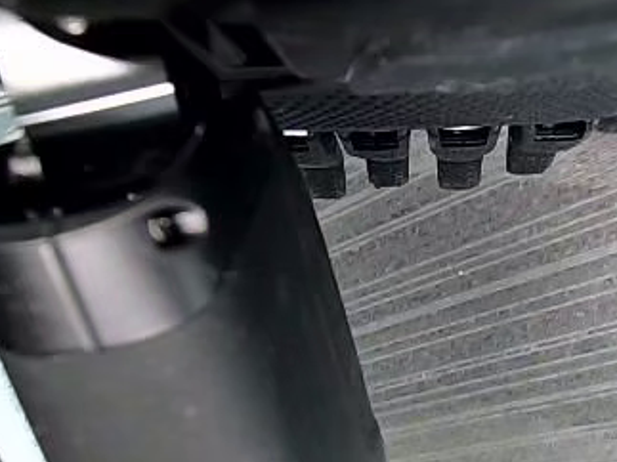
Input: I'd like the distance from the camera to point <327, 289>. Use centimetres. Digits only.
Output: 7.8
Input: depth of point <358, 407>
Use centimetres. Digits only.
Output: 8.3
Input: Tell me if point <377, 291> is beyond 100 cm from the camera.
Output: nope
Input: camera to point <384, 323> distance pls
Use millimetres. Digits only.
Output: 727
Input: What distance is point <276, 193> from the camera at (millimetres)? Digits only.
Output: 67
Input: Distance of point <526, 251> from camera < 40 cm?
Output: nope
